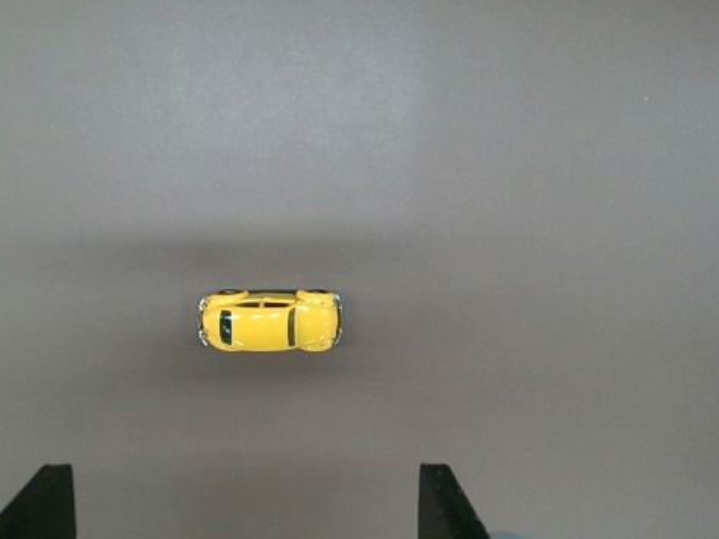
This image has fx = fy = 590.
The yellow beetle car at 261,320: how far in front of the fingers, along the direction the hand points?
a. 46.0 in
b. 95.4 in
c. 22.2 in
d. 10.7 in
d
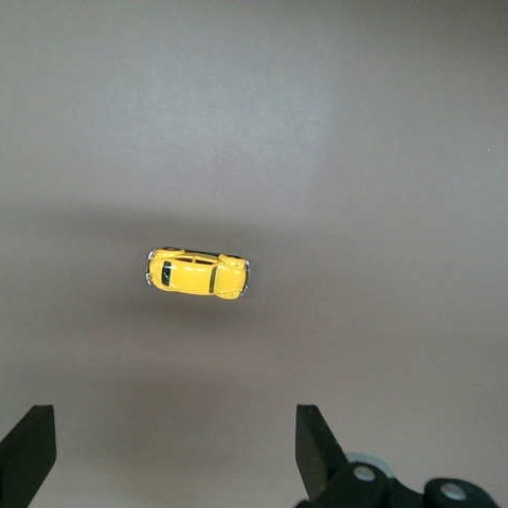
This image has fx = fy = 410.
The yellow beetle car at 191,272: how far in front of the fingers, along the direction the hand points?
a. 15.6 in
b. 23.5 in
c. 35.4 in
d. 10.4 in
d
